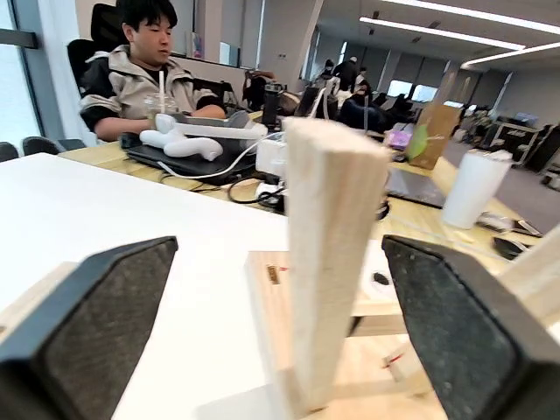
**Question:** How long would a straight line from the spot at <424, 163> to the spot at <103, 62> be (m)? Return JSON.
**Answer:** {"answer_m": 1.35}

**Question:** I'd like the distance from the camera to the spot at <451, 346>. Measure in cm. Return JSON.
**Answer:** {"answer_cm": 6}

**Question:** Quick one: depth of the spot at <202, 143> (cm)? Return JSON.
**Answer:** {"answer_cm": 65}

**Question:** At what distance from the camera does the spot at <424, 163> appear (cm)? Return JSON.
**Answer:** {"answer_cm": 118}

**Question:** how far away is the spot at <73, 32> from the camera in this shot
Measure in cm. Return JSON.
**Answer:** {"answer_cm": 120}

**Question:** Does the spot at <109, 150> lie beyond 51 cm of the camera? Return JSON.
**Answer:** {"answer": true}

